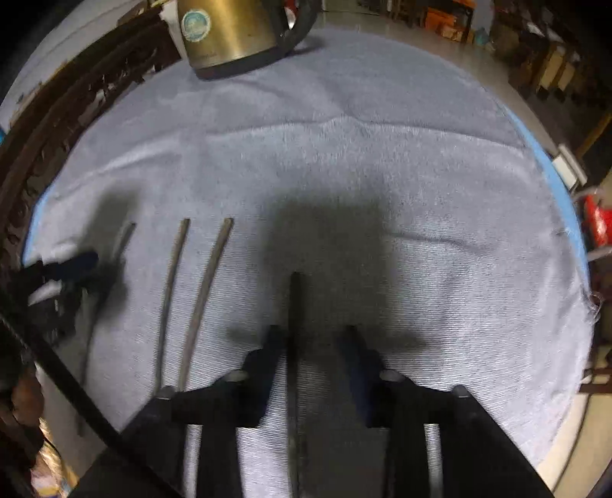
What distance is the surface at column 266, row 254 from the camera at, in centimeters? 14.1 centimeters
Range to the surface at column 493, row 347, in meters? 0.112 meters
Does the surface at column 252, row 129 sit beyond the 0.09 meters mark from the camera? Yes
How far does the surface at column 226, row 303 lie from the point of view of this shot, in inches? 5.3 inches
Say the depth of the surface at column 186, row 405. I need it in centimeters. 6.1 centimeters
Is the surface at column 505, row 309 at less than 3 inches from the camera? No
